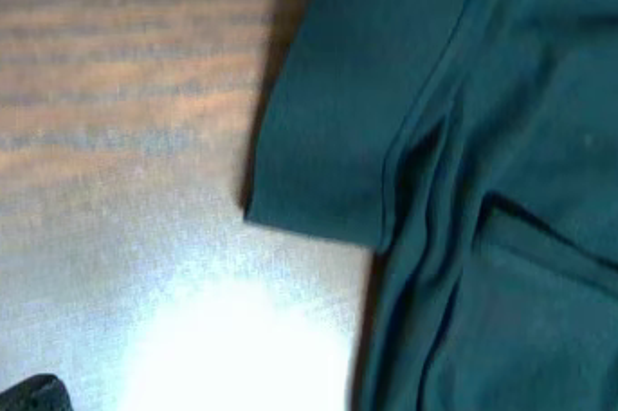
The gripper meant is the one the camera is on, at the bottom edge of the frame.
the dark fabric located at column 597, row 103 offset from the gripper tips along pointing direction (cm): 22
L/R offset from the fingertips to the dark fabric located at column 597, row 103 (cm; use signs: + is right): 13
